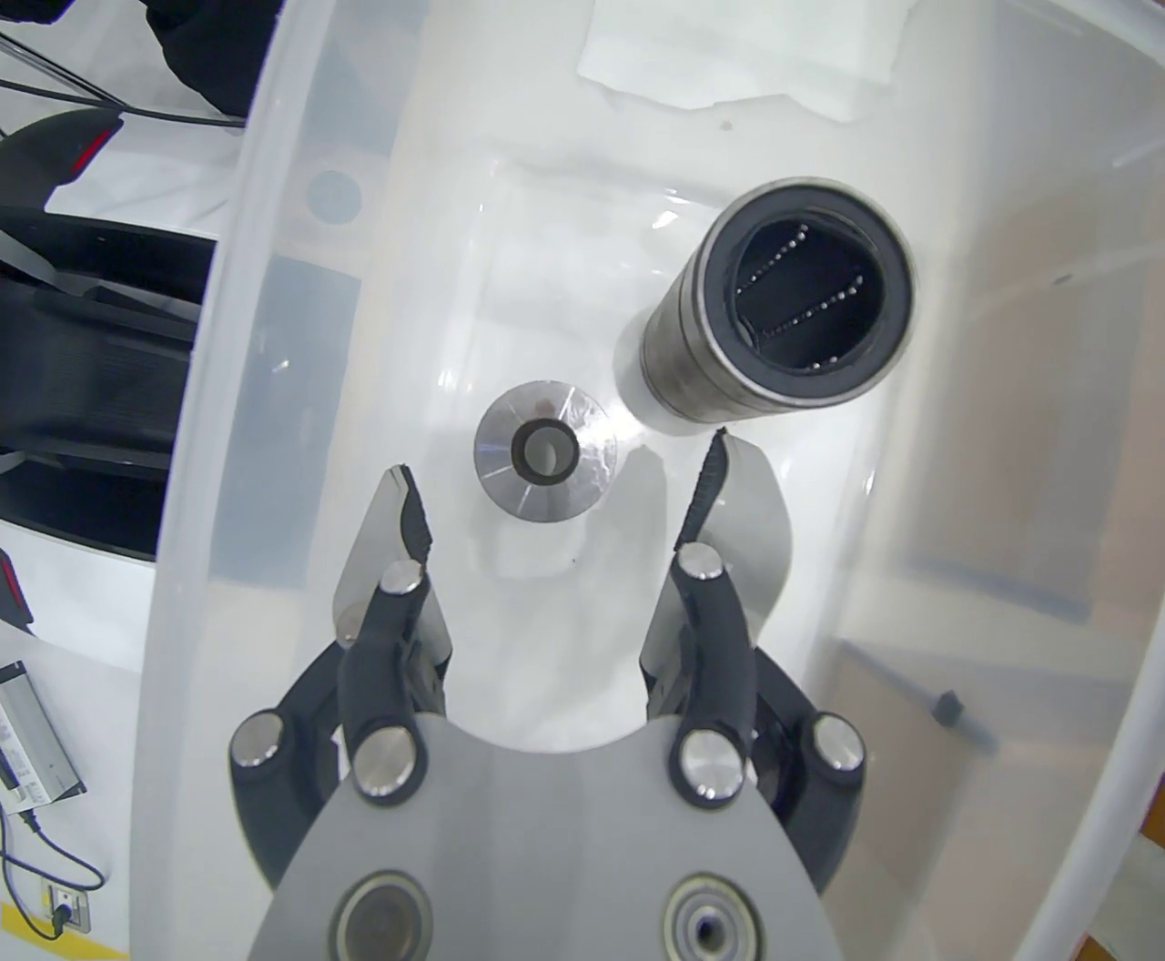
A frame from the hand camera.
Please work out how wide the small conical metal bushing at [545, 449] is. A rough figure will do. The small conical metal bushing at [545, 449]: about 4 centimeters.
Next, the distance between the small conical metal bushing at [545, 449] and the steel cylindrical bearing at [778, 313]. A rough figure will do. I get 8 centimeters.
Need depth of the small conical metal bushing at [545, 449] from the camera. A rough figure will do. 12 centimeters or so.
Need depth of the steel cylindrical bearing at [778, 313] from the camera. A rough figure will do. 12 centimeters.
